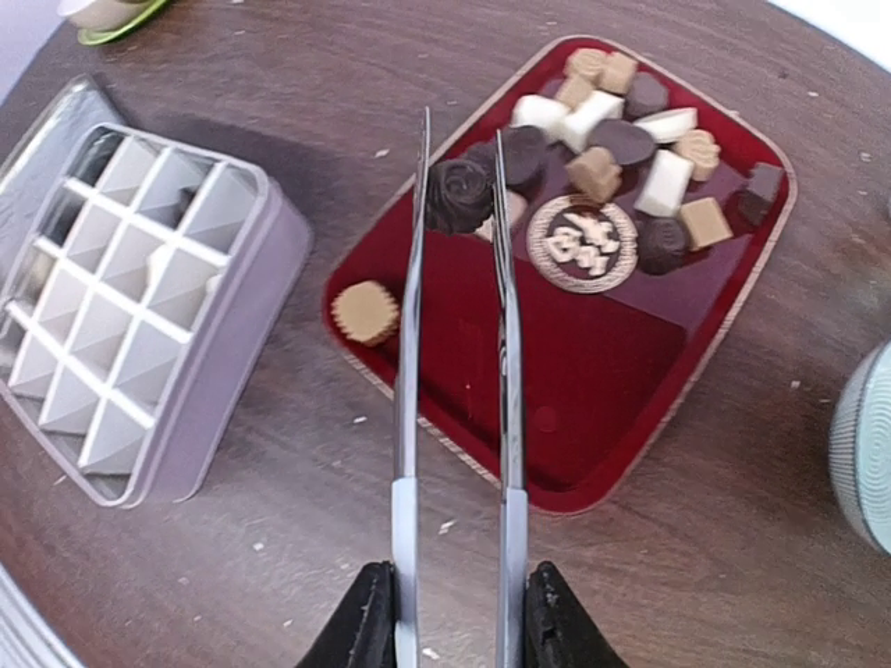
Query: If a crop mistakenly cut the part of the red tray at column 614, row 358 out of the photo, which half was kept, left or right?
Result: left
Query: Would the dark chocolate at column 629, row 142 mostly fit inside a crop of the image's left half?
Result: no
